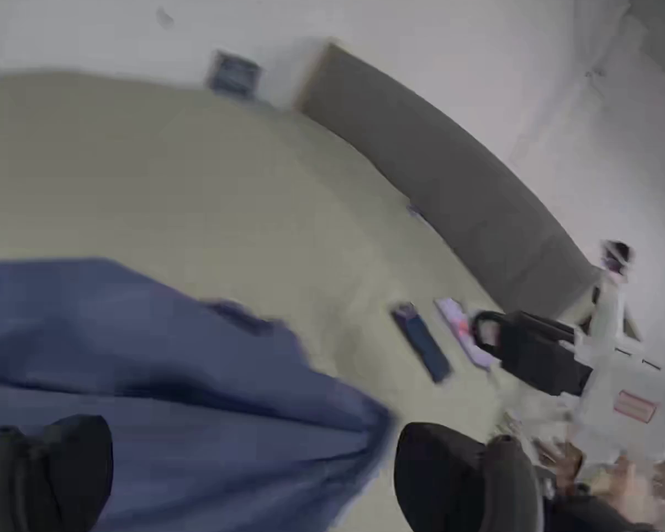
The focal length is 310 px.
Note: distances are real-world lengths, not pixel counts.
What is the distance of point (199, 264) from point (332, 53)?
1.064 metres

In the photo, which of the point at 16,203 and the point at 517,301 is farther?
the point at 517,301

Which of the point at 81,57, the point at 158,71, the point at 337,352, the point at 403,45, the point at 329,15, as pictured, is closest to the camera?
the point at 337,352

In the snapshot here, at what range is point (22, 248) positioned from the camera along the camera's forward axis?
197mm

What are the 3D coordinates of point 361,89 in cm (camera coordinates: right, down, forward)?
(12.4, -59.0, 96.6)

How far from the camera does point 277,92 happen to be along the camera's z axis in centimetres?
110.7

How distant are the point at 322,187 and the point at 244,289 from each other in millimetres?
389

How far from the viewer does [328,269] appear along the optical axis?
478mm

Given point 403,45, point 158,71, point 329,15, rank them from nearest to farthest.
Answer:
point 158,71 < point 329,15 < point 403,45

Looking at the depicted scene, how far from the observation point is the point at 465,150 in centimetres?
80.5

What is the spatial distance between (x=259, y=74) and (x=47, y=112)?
81.8 cm

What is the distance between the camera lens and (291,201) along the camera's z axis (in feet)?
1.825

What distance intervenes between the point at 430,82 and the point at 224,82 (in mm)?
1215

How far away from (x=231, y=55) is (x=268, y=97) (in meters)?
0.250

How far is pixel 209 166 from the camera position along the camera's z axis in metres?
0.488

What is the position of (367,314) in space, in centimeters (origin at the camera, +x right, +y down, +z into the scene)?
(5.2, 7.1, 46.2)

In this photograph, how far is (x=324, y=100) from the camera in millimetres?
1056

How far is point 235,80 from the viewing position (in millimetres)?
955

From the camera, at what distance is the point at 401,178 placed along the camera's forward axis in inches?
36.09

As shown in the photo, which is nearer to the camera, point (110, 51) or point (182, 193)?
point (182, 193)

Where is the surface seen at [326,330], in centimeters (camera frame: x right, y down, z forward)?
(-0.7, 8.0, 38.6)

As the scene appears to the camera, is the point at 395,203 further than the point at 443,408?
Yes

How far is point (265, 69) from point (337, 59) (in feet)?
0.870
